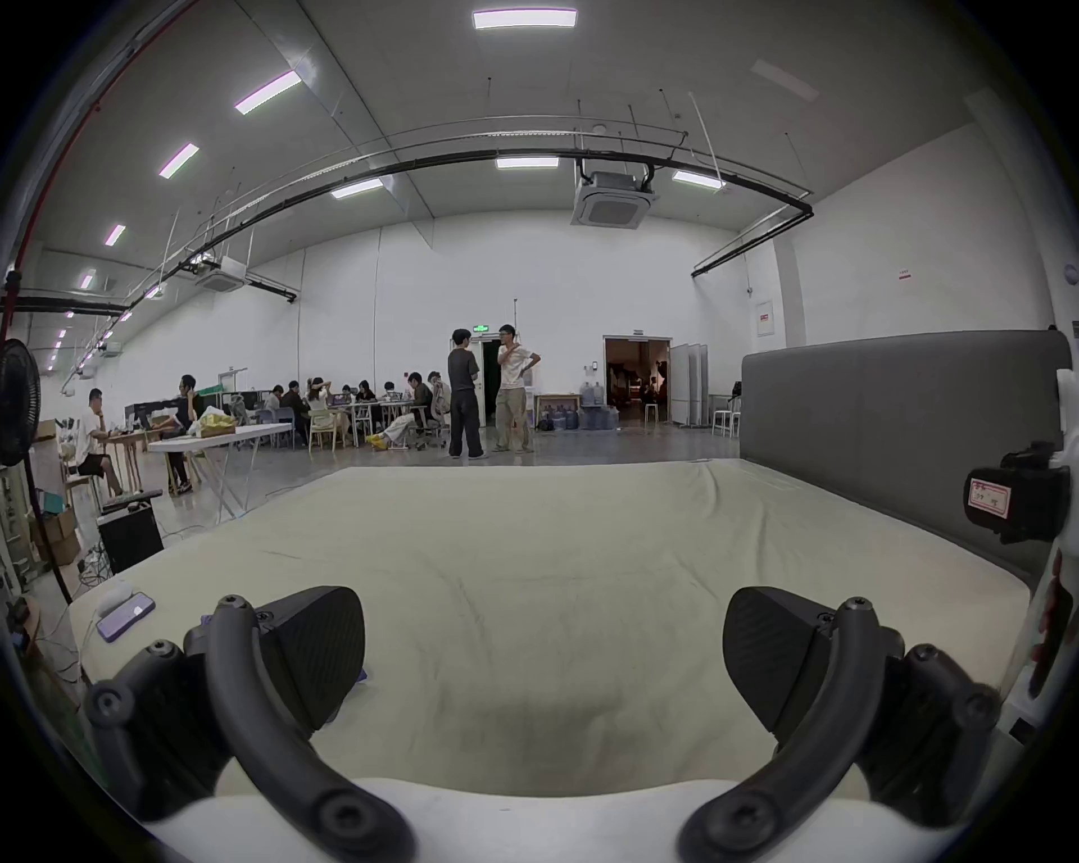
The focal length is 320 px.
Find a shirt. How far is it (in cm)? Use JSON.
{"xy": [462, 364], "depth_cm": 380.4}
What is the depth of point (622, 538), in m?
0.69
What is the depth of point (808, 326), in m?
5.56
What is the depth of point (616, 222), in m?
3.88
